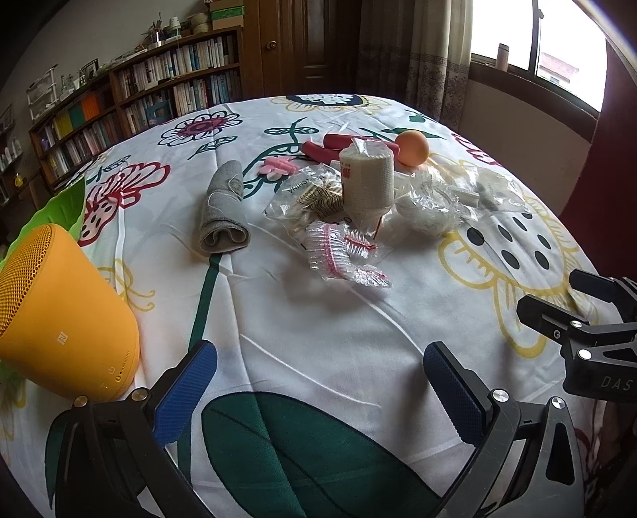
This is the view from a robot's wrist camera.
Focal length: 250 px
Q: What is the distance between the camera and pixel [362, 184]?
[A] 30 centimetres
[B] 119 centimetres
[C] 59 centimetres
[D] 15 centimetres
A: [D]
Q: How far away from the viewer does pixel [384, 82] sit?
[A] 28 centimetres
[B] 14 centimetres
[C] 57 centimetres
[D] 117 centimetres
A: [D]
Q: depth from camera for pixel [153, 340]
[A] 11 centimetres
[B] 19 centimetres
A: [A]
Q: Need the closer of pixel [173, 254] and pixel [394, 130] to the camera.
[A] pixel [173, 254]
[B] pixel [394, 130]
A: [A]
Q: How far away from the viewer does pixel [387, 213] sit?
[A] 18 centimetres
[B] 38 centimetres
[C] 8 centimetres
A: [A]
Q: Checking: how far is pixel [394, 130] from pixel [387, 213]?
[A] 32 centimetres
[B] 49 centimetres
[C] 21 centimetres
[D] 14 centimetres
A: [C]
